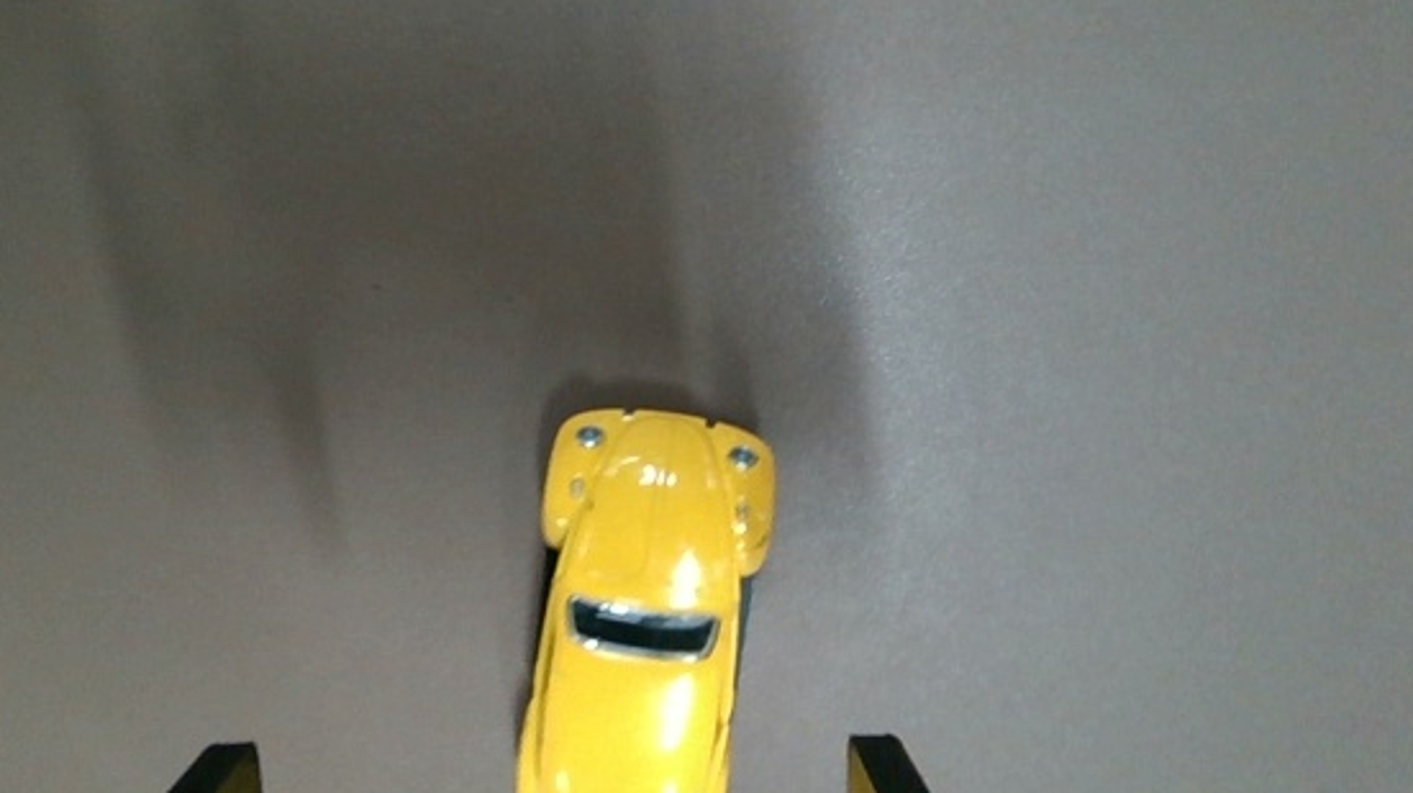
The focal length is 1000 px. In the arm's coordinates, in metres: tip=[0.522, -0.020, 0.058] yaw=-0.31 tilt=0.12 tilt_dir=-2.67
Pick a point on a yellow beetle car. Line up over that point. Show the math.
Yellow beetle car: pixel (660, 501)
Where the gripper would land: (575, 686)
Offset right in the picture: about 0.016 m
Offset up in the picture: about 0.035 m
Picture right, in the arm's axes = (cos(yaw), sin(yaw)) = (cos(-0.31), sin(-0.31)) = (0.952, -0.305)
Picture up, in the arm's axes = (-sin(yaw), cos(yaw)) = (0.305, 0.952)
Move = offset right * picture right + offset up * picture up = 0.016 * (0.952, -0.305) + 0.035 * (0.305, 0.952) = (0.026, 0.028) m
Goal = tip + move = (0.522, -0.020) + (0.026, 0.028) = (0.548, 0.008) m
Distance to move = sqrt(0.026^2 + 0.028^2) = 0.038 m
Lined up before the move (within 0.02 m)? 0.038 >= 0.02, so no
